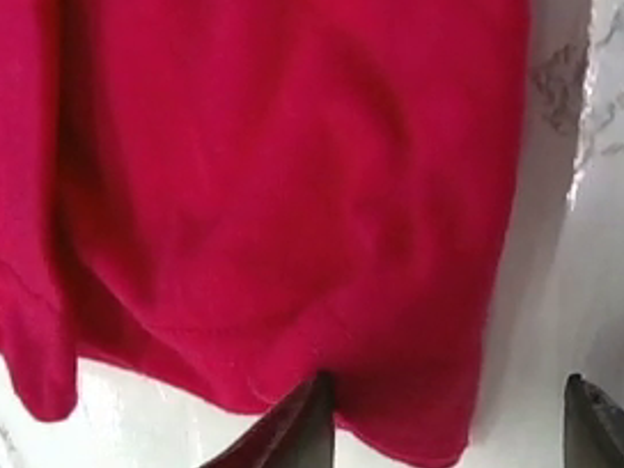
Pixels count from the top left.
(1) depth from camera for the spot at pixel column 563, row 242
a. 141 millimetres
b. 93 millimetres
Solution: a.
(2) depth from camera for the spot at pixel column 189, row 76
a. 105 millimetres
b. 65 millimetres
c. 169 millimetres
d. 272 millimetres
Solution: c.
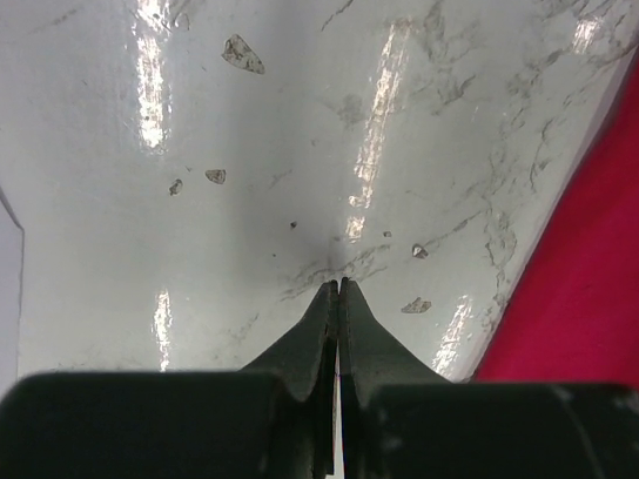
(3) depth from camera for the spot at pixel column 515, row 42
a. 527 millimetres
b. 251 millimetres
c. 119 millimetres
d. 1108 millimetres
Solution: c.
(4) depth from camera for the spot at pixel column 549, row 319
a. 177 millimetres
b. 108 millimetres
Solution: a.
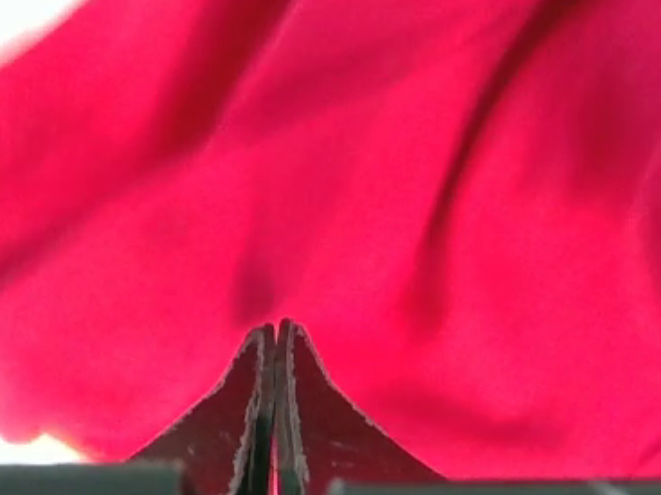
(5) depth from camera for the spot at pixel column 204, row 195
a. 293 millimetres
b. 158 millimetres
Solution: b.
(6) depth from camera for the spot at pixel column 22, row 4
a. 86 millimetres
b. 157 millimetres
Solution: b.
